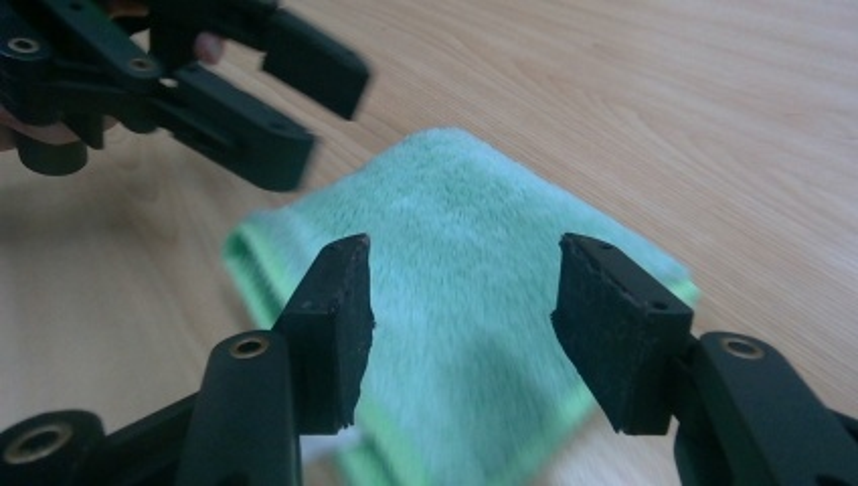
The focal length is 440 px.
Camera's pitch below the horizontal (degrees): 48
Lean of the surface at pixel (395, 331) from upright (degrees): 82
